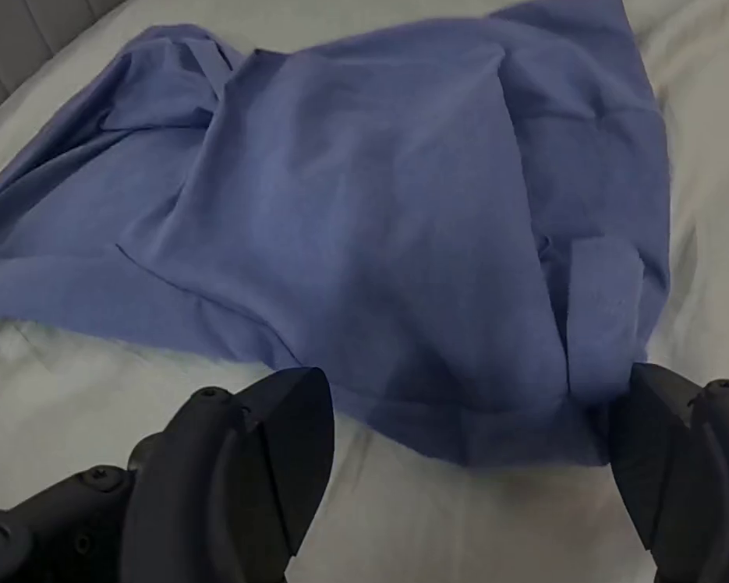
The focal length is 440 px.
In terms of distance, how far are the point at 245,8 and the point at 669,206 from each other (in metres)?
0.49

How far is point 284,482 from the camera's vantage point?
0.372 feet

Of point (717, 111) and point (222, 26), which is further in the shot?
point (222, 26)

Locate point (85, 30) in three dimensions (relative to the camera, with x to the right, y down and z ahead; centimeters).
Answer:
(-72.3, -56.1, 83.2)

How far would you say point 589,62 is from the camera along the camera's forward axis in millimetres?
211

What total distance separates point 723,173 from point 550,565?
0.17 m

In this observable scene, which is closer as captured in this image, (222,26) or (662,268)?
(662,268)

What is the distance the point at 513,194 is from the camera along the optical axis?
0.17 m

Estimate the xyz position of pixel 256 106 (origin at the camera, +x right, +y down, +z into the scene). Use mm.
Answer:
(-59, -92, 215)

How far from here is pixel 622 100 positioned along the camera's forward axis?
197 mm

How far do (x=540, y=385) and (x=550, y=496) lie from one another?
0.126 feet

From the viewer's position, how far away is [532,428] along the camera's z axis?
0.467 feet

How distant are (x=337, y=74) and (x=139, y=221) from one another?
16.5 cm

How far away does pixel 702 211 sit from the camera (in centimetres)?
13.9

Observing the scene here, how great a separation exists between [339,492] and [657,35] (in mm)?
293

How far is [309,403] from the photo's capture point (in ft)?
0.44

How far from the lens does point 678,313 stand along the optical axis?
0.414ft

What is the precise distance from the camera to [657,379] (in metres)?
0.11

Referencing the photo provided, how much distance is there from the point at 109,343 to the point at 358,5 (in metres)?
0.34

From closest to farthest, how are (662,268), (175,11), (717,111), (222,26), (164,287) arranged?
(662,268) < (717,111) < (164,287) < (222,26) < (175,11)

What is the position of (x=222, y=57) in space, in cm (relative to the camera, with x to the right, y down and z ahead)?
(-10.7, -15.6, 27.6)

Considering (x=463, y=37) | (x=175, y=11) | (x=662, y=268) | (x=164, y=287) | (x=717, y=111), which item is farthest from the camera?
(x=175, y=11)

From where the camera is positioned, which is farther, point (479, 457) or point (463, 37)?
point (463, 37)
